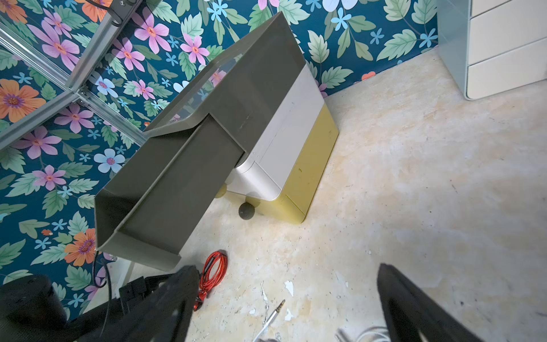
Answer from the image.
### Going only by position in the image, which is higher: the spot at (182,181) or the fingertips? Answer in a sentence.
In the image, the spot at (182,181) appears higher than the fingertips.

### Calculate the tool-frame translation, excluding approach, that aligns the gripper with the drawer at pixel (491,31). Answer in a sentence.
Getting the TCP in line with the drawer at pixel (491,31) takes 9.2 inches to the right and 4.7 inches up.

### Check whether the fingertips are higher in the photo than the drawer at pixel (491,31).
No.

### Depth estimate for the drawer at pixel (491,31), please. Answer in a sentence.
The distance from the camera to the drawer at pixel (491,31) is 8.5 inches.

